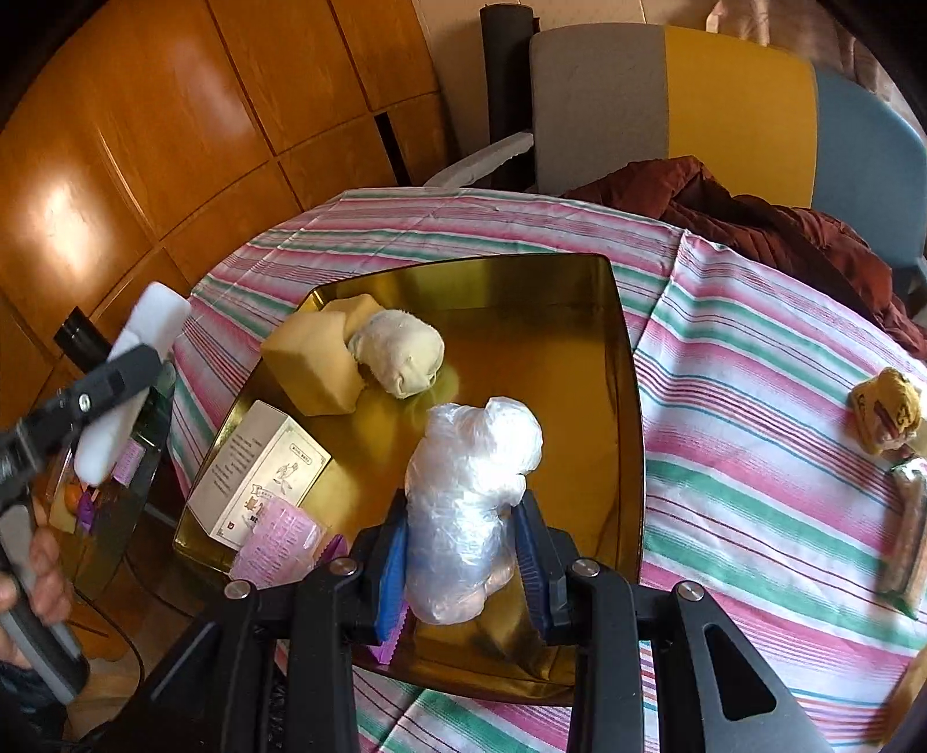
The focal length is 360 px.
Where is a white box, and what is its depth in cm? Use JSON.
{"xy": [261, 475], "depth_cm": 19.6}
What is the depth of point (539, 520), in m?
0.096
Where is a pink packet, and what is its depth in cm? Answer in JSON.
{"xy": [278, 539], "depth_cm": 17.8}
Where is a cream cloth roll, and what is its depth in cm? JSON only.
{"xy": [400, 354], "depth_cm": 24.2}
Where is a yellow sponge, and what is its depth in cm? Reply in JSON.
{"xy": [313, 365], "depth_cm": 22.9}
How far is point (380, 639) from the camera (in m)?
0.062
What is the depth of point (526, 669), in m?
0.142
